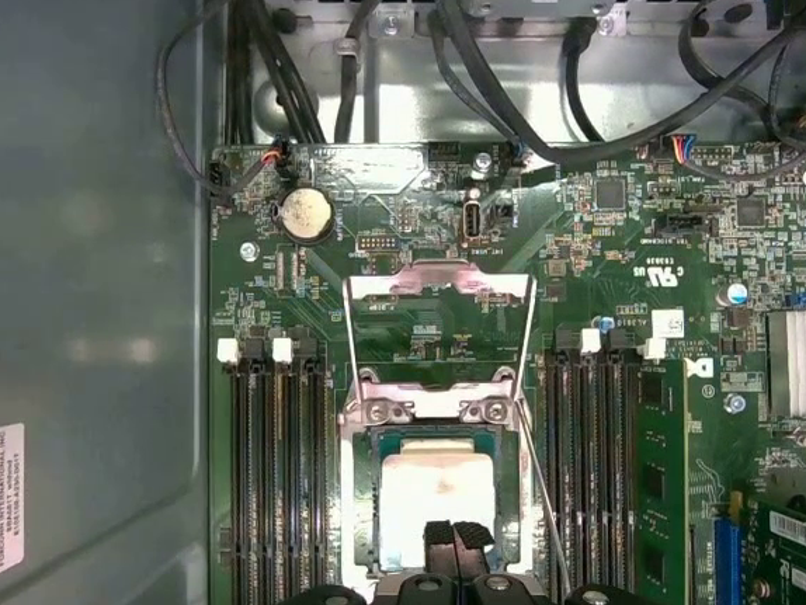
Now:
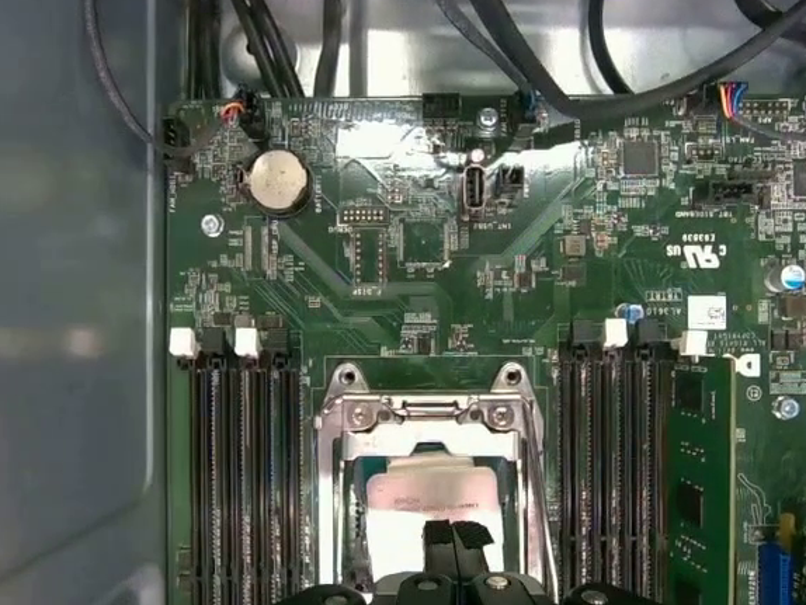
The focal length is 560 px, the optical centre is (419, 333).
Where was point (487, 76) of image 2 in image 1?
[482, 125]
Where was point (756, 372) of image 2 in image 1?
[709, 373]
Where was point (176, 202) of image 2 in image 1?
[218, 232]
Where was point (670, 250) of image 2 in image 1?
[636, 271]
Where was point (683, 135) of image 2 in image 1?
[645, 175]
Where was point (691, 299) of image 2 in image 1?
[654, 312]
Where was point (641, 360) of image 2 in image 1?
[612, 363]
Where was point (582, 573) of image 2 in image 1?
[565, 546]
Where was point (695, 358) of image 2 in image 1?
[656, 361]
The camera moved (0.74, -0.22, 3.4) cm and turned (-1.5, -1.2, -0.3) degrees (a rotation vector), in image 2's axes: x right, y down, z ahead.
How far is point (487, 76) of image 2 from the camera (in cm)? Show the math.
In image 1: (482, 125)
Lens distortion: small
Corrected for the turn = (482, 125) rotated by (1.5, 1.2, 0.3) degrees = (496, 108)
Disparity in y = 108 - 76 = 32 px
Pixels from centre = 108 - 333 = -225 px
Depth = (focal length · move down - pixels from centre · move ahead) / disparity = (560 · (-0.22) - (-225) · 3.4) / 32 = (-123.2 - (-765)) / 32 = 641.8 / 32 = 20.1 cm
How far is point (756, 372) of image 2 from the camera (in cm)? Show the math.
In image 1: (709, 373)
Lens distortion: small
Corrected for the turn = (709, 373) rotated by (1.5, 1.2, 0.3) degrees = (723, 360)
Disparity in x = 723 - 756 = -33 px
Pixels from centre = 723 - 419 = 304 px
Depth = (focal length · move right - pixels from centre · move ahead) / disparity = (560 · 0.74 - 304 · 3.4) / (-33) = (414.4 - 1033.6) / (-33) = -619.2 / (-33) = 18.8 cm
